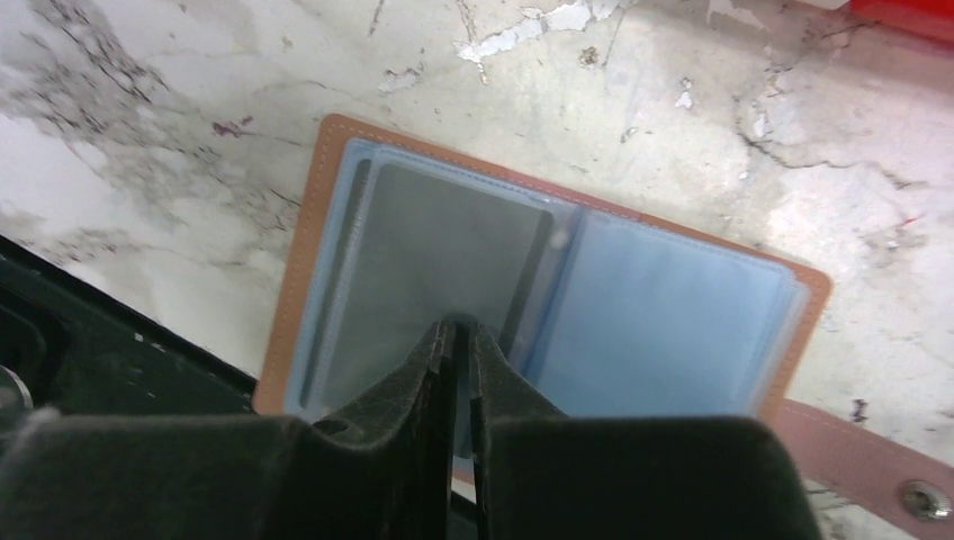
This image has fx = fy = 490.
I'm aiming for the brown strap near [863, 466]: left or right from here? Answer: right
